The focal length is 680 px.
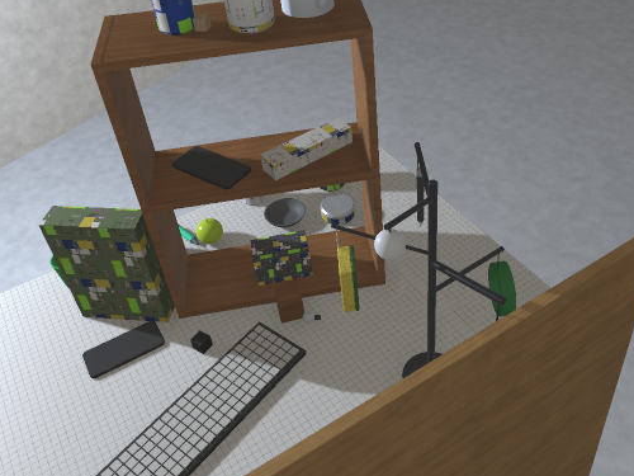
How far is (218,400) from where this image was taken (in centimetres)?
132.0

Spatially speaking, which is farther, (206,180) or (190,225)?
(190,225)

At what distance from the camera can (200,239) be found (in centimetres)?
163.3

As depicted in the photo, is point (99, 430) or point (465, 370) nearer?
point (465, 370)

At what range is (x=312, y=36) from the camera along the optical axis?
1.086 meters

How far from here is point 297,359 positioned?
4.507ft

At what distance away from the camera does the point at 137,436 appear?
1.306 metres

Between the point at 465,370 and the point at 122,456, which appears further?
the point at 122,456

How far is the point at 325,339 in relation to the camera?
141.7 cm

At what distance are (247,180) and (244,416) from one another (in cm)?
44.0

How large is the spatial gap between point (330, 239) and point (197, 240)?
1.059 ft

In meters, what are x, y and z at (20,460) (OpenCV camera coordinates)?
(-0.531, 0.396, 1.298)

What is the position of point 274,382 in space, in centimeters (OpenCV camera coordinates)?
(-8.0, 27.6, 134.0)

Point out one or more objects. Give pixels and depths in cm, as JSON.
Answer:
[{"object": "keyboard", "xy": [193, 427], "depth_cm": 128.5}, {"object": "phone", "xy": [123, 349], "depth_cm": 144.5}]

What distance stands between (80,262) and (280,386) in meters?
0.473

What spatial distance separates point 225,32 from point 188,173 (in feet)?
1.060

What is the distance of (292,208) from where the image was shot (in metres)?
1.713

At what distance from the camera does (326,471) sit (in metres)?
0.953
